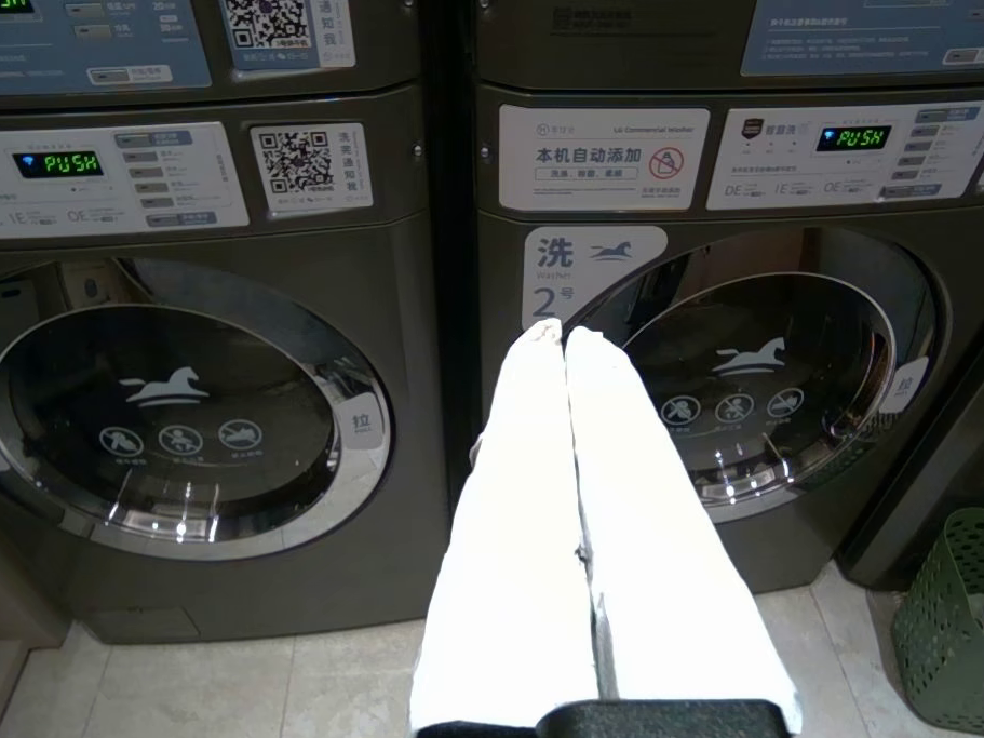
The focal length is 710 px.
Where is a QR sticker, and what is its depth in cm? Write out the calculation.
Position in the image: (312, 158)
Edges: (260, 171), (368, 162)
Apparent size = √((368 − 260)² + (171 − 162)²) = 108 px
True size ≈ 10.0 cm
Depth = focal length × true size / apparent size = 710 × 10.0 / 108 = 65.7 cm
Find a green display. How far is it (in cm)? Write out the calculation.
Position in the image: (39, 163)
Edges: (16, 166), (100, 163)
Apparent size = √((100 − 16)² + (166 − 163)²) = 84 px
True size ≈ 7.3 cm
Depth = focal length × true size / apparent size = 710 × 7.3 / 84 = 61.7 cm
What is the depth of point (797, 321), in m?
0.883
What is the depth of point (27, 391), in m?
0.856
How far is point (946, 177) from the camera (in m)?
0.733
